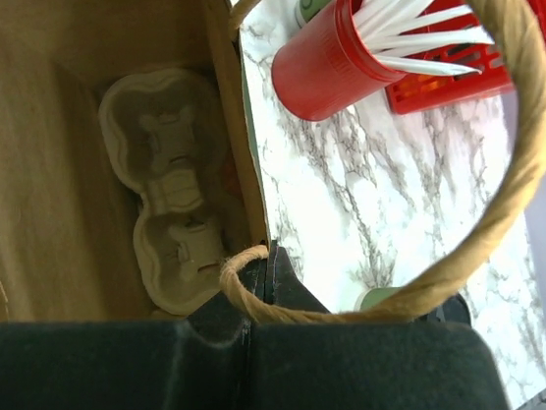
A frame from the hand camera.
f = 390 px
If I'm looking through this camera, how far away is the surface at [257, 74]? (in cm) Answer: 46.5 cm
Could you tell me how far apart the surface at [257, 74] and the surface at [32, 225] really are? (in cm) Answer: 32.5 cm
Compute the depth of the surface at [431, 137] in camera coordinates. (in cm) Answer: 59.9 cm
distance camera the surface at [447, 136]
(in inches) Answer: 24.2 in
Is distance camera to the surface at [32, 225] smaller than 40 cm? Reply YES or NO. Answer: YES
